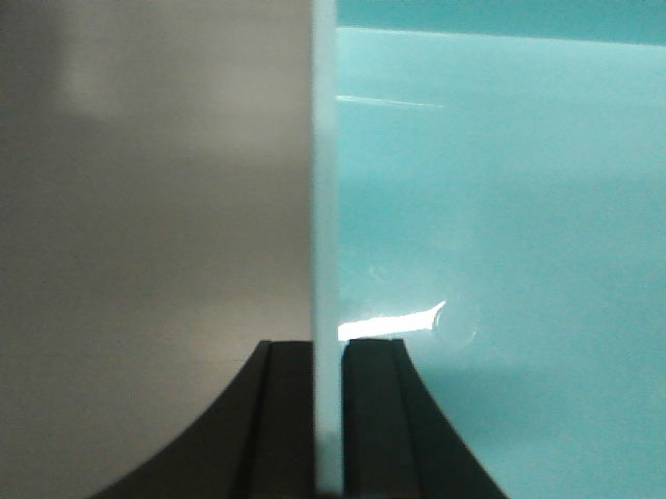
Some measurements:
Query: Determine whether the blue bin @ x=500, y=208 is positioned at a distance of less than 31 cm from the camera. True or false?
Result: true
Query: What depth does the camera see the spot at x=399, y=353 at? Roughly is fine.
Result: ~10 cm
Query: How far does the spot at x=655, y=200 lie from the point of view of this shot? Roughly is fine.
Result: ~20 cm
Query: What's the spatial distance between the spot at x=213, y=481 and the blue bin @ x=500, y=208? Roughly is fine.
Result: ~16 cm
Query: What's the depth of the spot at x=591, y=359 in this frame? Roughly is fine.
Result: ~19 cm
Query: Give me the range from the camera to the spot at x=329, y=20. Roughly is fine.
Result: ~21 cm
